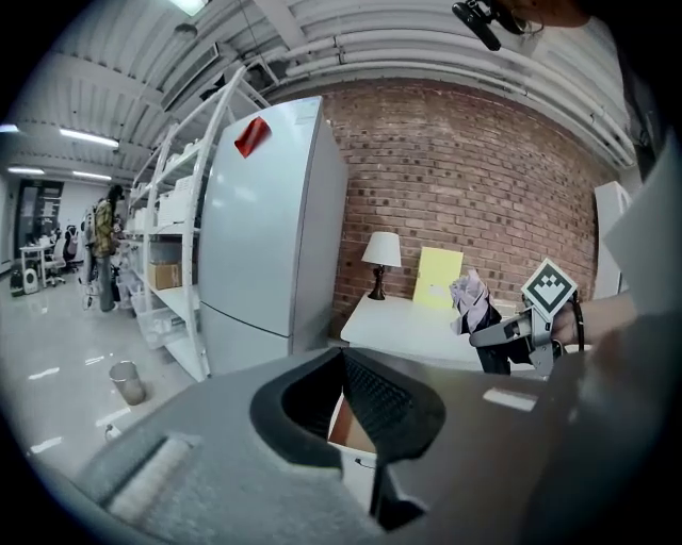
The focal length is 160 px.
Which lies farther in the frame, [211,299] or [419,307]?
[419,307]

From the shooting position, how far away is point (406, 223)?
0.921 meters

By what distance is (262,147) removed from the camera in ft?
1.490

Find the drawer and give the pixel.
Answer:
(346,426)

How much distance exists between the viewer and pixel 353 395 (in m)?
0.090

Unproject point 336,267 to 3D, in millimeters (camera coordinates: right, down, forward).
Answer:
(-21, -20, 977)

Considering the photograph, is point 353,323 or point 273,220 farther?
point 353,323

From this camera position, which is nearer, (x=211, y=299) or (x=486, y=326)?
(x=486, y=326)

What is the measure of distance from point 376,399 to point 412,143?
1.304 meters

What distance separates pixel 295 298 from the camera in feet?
1.673

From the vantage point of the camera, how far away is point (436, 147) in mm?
816

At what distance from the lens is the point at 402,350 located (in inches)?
15.46

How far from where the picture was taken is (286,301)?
472 mm

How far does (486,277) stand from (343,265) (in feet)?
3.050

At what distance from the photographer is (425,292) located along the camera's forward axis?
2.779 ft

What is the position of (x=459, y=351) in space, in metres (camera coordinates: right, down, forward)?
(0.365, 0.246, 0.392)

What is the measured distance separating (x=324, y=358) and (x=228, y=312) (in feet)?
2.043

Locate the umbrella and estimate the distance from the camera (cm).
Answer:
(469,298), 24.7 cm

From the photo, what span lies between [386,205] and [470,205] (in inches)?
21.34
